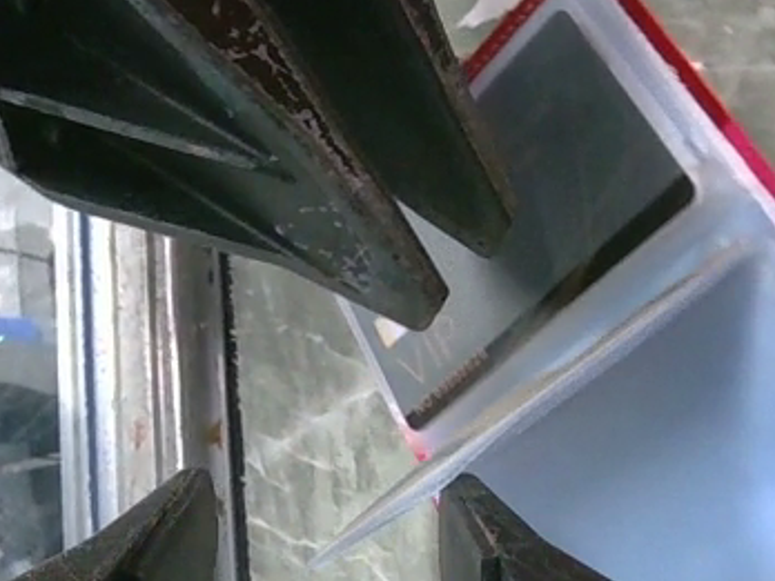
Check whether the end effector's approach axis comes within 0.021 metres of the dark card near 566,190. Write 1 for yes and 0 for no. 0
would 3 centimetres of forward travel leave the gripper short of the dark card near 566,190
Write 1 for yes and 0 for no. 1
